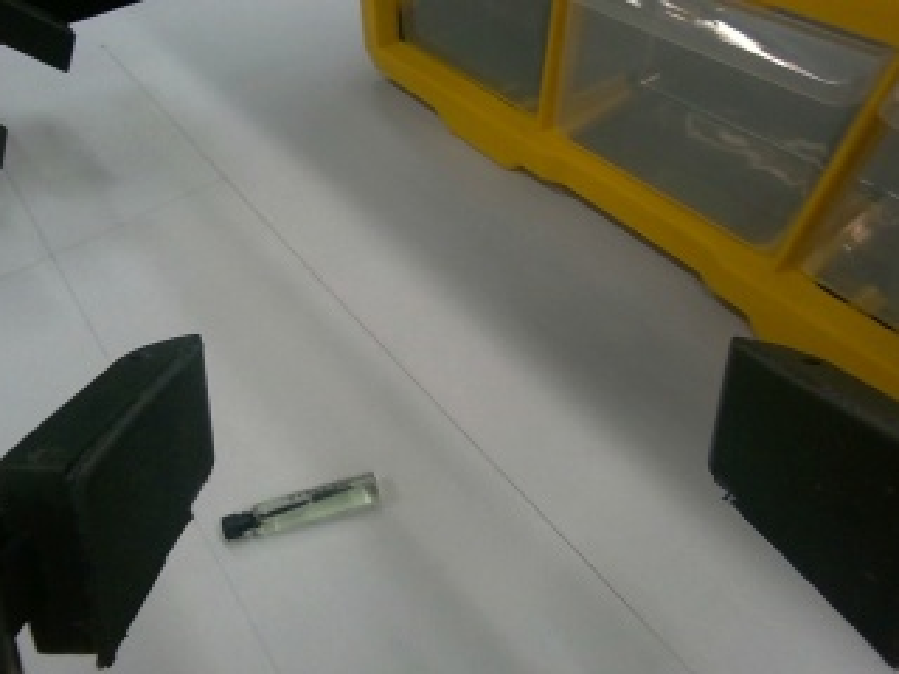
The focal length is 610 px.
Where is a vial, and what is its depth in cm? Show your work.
Position in the image: (304, 506)
Edge pixels: (224, 528), (376, 488)
Span in pixels = √((376 - 224)² + (528 - 488)²) = 157 px
Actual span ≈ 5.1 cm
Distance = focal length · actual span / span in pixels = 610 · 5.1 / 157 = 19.8 cm
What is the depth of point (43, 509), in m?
0.061
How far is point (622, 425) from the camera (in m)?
0.220
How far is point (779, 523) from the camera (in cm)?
8.3
